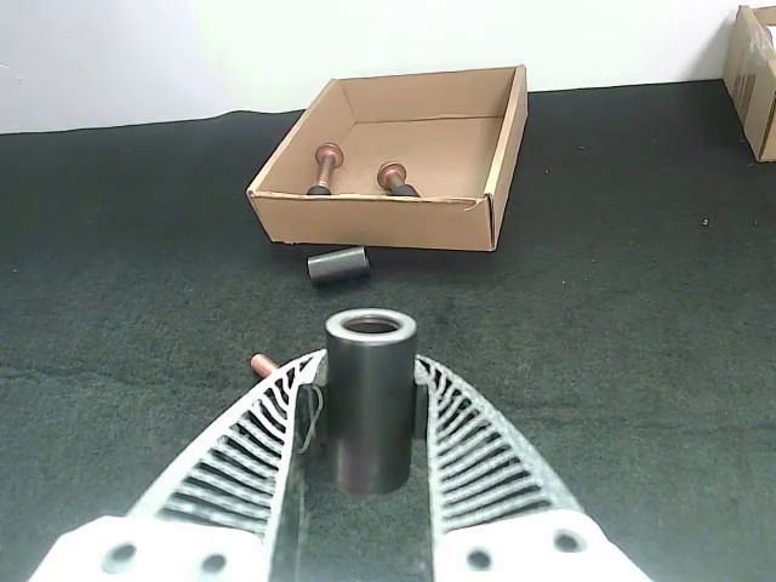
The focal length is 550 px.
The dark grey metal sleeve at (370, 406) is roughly 19 millimeters across.
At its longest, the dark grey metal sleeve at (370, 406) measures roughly 40 millimeters.
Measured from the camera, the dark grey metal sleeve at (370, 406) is 115 millimeters away.
